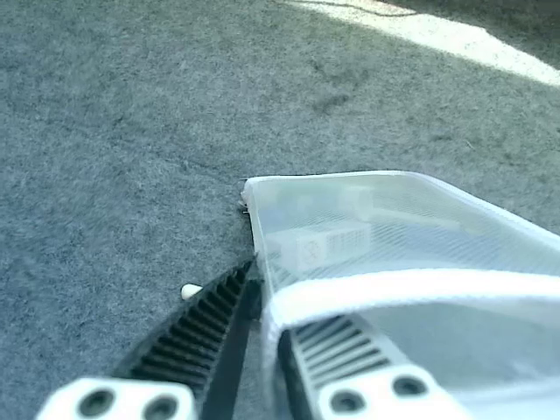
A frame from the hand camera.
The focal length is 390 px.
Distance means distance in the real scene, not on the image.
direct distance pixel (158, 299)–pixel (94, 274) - 2 in
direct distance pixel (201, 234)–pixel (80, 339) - 4 in
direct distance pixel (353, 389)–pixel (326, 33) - 13 in
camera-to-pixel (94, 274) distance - 11 in
